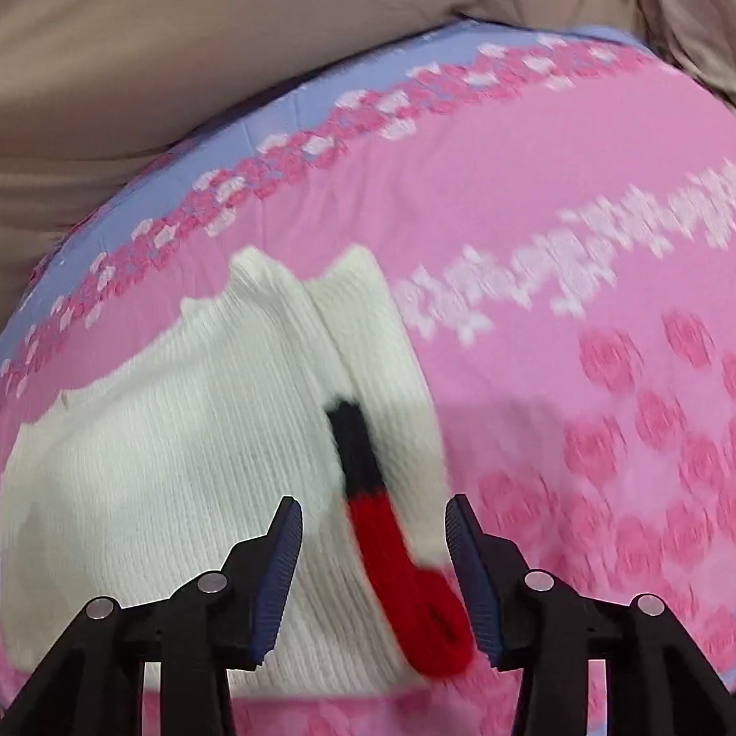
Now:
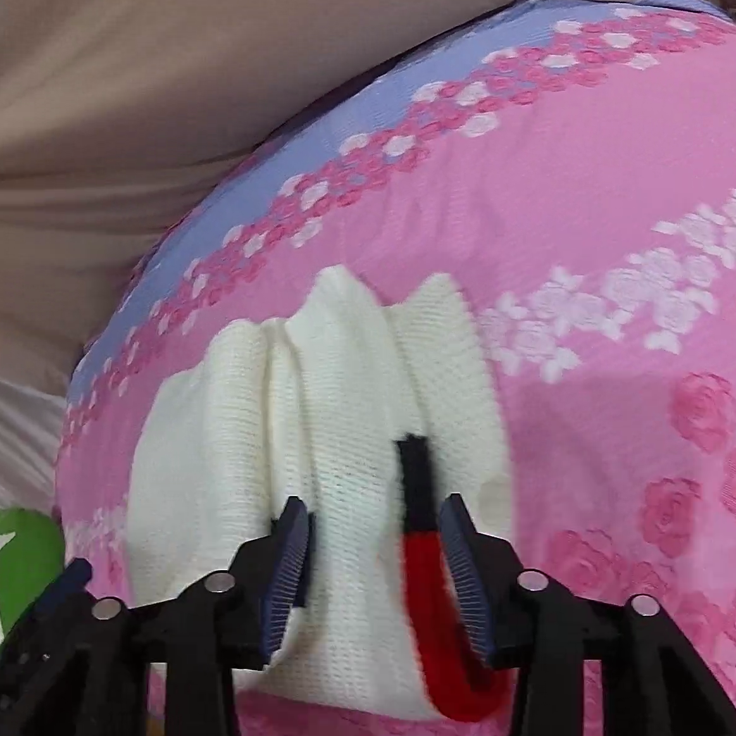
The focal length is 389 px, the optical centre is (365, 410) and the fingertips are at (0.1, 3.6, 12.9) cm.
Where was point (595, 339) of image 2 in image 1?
[506, 306]
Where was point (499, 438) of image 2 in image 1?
[424, 395]
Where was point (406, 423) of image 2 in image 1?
[336, 391]
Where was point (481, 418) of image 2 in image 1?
[405, 379]
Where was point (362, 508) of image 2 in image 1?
[298, 477]
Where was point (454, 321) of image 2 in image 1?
[372, 294]
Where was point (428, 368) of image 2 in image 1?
[350, 338]
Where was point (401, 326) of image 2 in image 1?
[320, 301]
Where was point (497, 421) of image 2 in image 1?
[421, 380]
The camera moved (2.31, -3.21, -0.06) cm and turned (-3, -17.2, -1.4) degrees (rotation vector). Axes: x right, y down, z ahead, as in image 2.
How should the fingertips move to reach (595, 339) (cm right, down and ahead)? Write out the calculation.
Same point in image 1: (506, 306)
Lens distortion: too large to triangulate
Depth ≈ 17.7 cm
Right of the camera ≈ 12.1 cm
Down from the camera ≈ -3.8 cm
From the fingertips = (right, down, depth) - fingertips = (12.1, -3.8, 17.7) - (0.1, 3.6, 12.9) = (12.0, -7.4, 4.8) cm
Would the fingertips close on that exact spot? no
